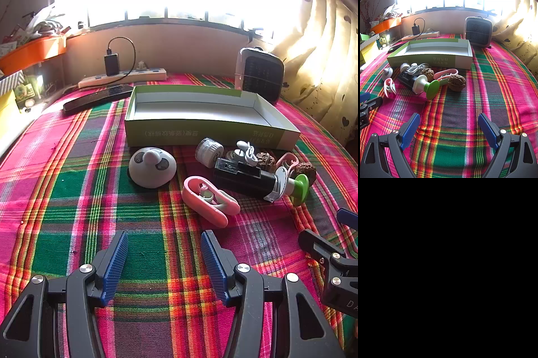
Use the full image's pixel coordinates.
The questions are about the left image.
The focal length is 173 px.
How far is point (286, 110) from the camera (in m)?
0.332
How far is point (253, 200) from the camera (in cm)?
14.8
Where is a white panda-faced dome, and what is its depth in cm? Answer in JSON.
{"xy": [152, 167], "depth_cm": 15.1}
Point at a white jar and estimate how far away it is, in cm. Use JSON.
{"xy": [209, 151], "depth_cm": 15.6}
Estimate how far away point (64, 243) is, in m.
0.120
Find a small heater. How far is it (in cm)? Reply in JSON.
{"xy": [260, 74], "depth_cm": 27.0}
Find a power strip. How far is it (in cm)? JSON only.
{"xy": [145, 75], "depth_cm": 39.6}
